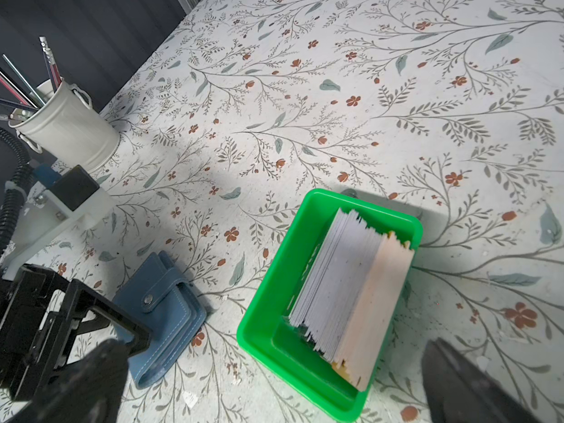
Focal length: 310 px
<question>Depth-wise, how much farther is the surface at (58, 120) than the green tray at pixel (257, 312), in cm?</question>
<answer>18.5 centimeters</answer>
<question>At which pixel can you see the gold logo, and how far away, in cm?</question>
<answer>The camera can't see the gold logo from here.</answer>
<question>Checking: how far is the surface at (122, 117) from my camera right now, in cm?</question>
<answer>54.6 centimeters</answer>
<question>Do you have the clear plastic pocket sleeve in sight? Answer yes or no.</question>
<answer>No</answer>
